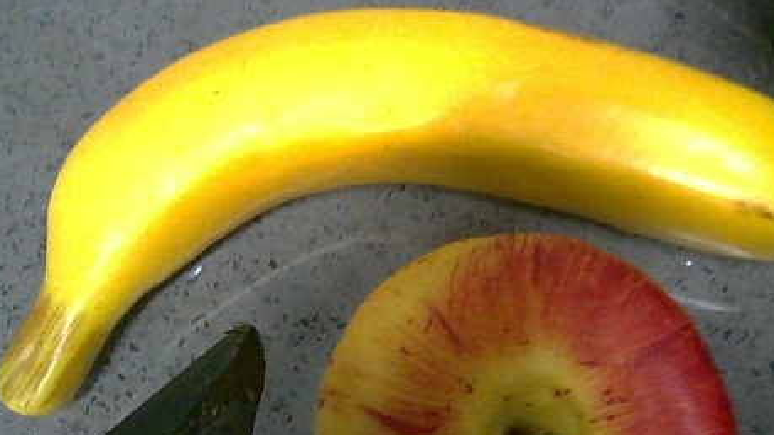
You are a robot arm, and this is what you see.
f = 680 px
* **side offset from the fingertips to the apple located at (525, 422) (m; positive means left):** 0.002
* **wrist-cam vertical offset from the tool axis to the apple located at (525, 422) (m; use signs: + is up):** -0.002
